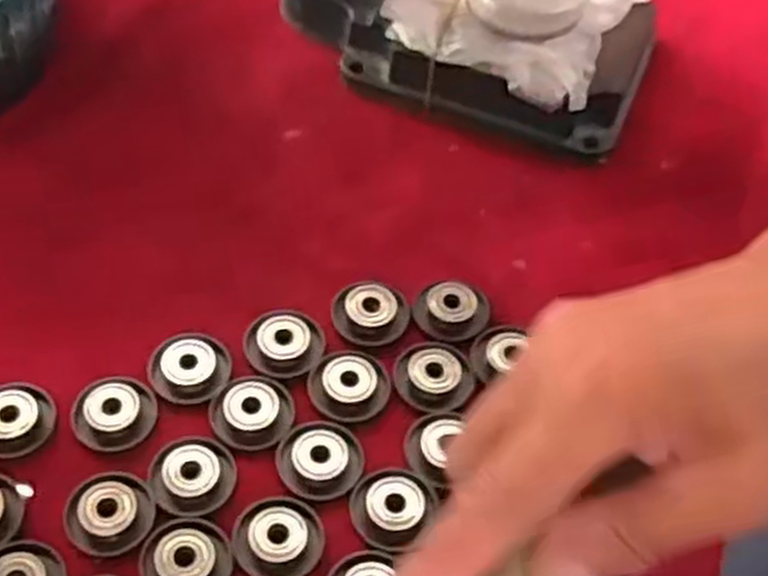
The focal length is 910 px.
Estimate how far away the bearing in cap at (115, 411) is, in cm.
36.6
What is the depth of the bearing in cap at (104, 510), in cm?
34.4
